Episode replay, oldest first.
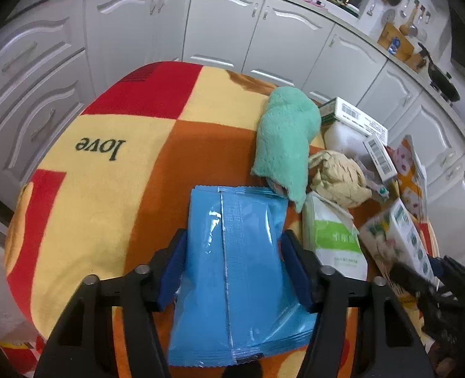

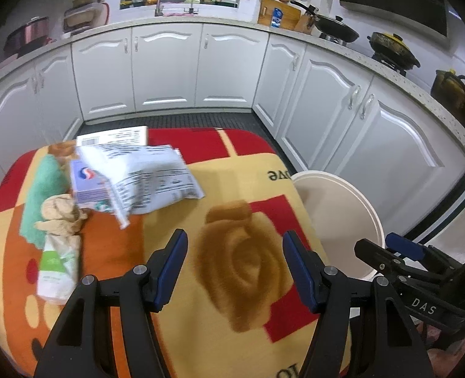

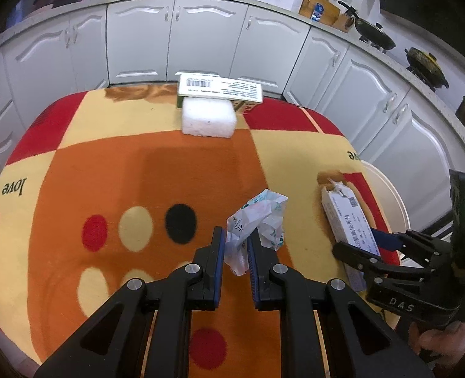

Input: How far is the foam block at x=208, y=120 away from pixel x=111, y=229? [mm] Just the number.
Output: 141
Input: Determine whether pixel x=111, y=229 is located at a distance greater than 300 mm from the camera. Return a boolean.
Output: False
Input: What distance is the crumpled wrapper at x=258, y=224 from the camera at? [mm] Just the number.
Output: 108
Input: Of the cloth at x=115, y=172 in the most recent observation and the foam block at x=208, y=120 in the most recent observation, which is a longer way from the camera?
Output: foam block
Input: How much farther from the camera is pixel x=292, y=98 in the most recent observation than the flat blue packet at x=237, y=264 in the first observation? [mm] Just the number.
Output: 1164
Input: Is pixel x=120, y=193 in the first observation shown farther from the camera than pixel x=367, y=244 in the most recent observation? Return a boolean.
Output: False
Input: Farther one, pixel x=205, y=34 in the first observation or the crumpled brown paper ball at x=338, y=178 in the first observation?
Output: pixel x=205, y=34 in the first observation
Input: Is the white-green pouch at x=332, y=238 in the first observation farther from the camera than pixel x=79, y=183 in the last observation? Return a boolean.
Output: False
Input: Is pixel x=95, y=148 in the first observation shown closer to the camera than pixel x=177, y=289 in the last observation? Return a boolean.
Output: False
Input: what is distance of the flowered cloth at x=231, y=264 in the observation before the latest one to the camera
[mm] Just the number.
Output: 176
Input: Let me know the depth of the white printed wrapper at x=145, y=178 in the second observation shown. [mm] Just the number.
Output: 155
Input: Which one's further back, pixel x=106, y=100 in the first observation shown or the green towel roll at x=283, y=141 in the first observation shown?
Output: pixel x=106, y=100 in the first observation shown
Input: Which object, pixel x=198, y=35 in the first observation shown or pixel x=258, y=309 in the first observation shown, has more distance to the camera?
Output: pixel x=198, y=35 in the first observation shown
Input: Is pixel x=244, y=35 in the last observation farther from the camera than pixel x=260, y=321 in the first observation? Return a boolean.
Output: True
